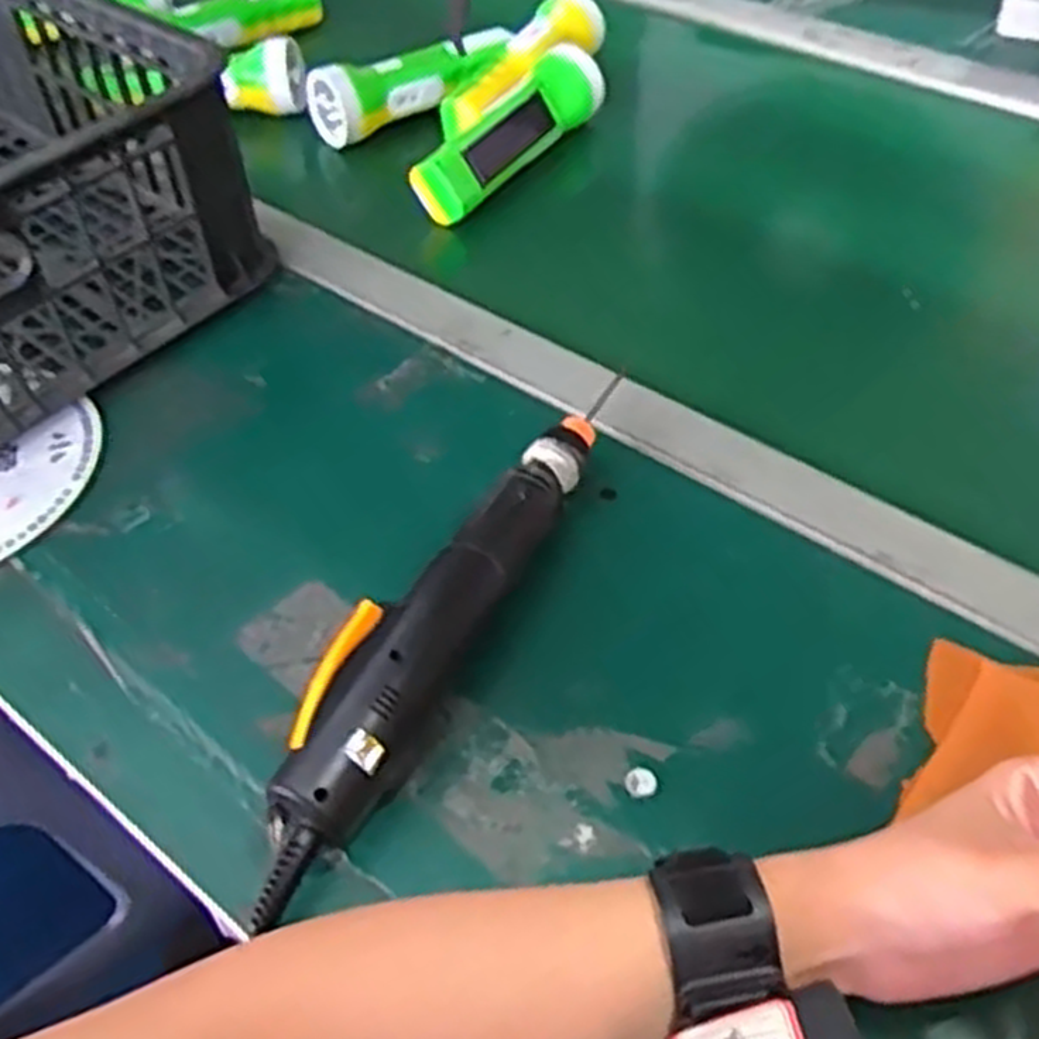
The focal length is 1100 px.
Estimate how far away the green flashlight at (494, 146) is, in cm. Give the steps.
Edge pixels: (423, 209), (597, 62)
Actual span across the line of sight ≈ 15.8 cm
Span in pixels = √((597 - 423)² + (209 - 62)²) = 228 px
Depth = focal length · actual span / span in pixels = 1100 · 15.8 / 228 = 76.2 cm
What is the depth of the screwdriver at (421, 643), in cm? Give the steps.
Edge pixels: (552, 426), (251, 936)
Actual span across the line of sight ≈ 26.3 cm
Span in pixels = √((552 - 251)² + (936 - 426)²) = 592 px
Depth = focal length · actual span / span in pixels = 1100 · 26.3 / 592 = 48.9 cm
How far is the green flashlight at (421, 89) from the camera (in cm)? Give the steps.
Edge pixels: (305, 83), (511, 37)
Actual span across the line of sight ≈ 15.8 cm
Span in pixels = √((511 - 305)² + (83 - 37)²) = 211 px
Depth = focal length · actual span / span in pixels = 1100 · 15.8 / 211 = 82.4 cm
